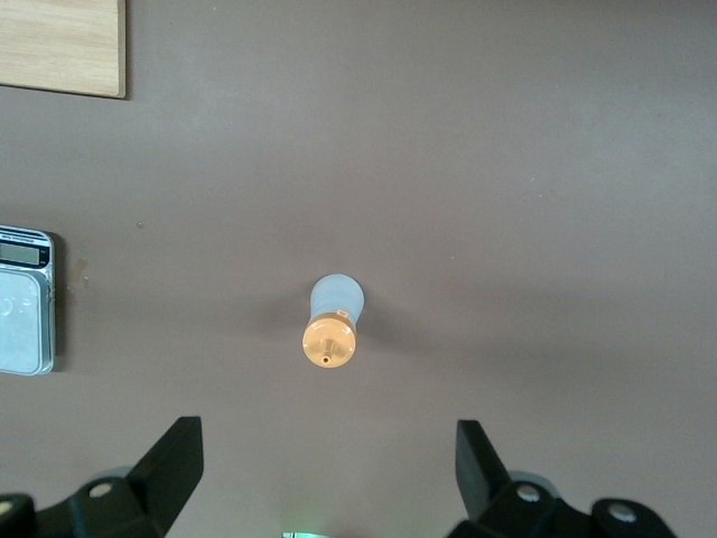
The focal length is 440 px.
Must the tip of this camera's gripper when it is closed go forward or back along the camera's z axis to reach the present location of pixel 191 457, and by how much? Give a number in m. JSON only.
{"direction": "back", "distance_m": 0.020}

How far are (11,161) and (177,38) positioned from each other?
10.75 inches

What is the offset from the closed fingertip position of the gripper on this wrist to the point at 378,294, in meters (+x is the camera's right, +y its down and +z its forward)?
(0.033, -0.029, 0.418)

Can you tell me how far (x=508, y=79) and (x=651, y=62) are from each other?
169 millimetres

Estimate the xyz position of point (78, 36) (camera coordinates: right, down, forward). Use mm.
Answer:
(-335, -278, 509)

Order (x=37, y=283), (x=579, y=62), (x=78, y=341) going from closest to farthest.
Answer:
(x=579, y=62) < (x=37, y=283) < (x=78, y=341)

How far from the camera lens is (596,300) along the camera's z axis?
22.66 inches

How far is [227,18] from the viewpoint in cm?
51.2

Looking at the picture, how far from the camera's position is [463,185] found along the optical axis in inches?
21.55

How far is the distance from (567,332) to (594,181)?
202 mm

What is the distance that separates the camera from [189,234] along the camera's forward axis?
57.2 cm

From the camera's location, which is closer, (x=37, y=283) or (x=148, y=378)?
(x=37, y=283)

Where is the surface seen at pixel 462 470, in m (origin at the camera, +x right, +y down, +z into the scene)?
(0.032, 0.064, 0.138)

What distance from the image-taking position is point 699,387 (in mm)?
599

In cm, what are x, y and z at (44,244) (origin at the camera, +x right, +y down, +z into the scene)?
(-41.4, -3.4, 56.0)

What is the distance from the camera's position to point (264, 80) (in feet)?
1.726

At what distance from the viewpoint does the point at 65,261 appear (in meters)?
0.585

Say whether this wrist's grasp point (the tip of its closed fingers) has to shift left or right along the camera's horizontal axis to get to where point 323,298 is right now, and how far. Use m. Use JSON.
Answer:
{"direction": "left", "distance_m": 0.034}

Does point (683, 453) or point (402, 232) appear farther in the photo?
point (683, 453)

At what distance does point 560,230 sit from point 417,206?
0.616 ft

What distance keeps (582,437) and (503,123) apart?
455 mm

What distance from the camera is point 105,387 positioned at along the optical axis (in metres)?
0.626

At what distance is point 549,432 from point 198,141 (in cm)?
62.4

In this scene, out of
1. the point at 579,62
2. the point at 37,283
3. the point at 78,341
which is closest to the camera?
the point at 579,62

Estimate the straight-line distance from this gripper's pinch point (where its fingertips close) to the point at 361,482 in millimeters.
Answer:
551

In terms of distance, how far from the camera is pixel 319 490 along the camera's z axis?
65.5 centimetres
